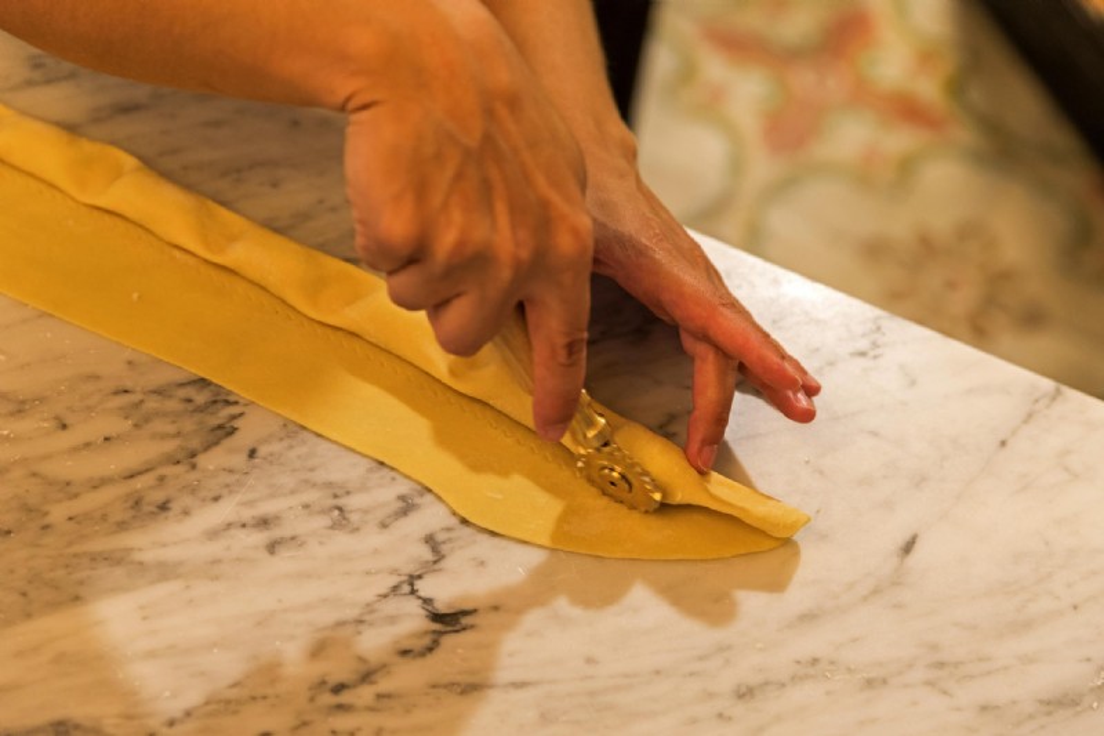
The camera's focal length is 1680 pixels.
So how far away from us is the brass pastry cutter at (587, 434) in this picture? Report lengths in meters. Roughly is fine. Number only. 0.68
